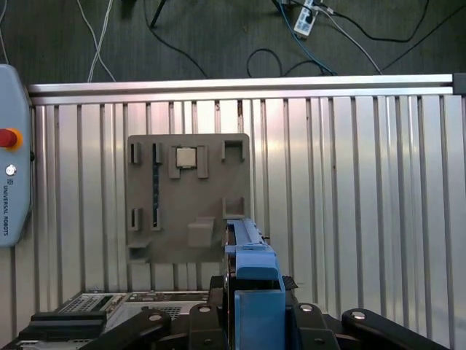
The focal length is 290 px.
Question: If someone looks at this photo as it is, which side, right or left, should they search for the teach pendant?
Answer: left

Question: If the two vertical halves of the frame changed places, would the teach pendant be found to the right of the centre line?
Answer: yes

